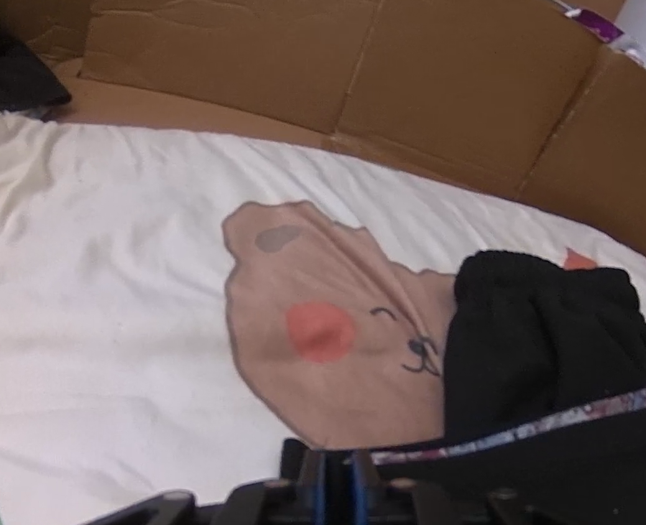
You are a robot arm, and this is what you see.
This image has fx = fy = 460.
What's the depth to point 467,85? 17.0 in
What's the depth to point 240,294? 9.3 in
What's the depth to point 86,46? 16.7 in
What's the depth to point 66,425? 6.1 in
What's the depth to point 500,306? 9.5 in
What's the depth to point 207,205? 11.2 in
